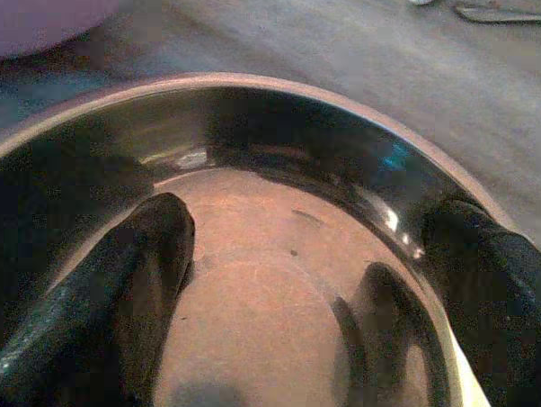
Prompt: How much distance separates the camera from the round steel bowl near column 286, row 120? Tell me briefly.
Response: Measured from the camera, the round steel bowl near column 286, row 120 is 12 cm away.

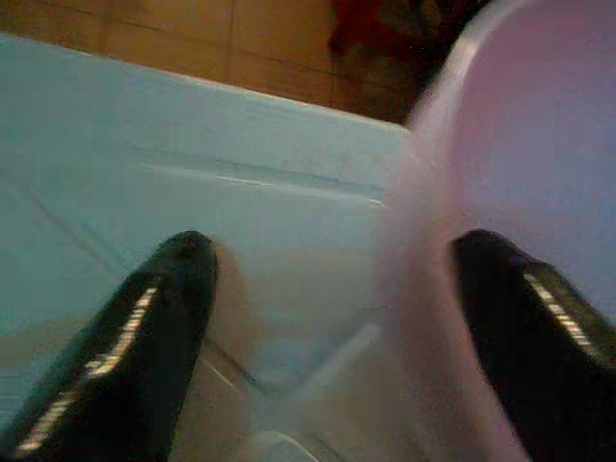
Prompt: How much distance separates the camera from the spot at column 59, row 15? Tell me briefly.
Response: Measured from the camera, the spot at column 59, row 15 is 86 cm away.

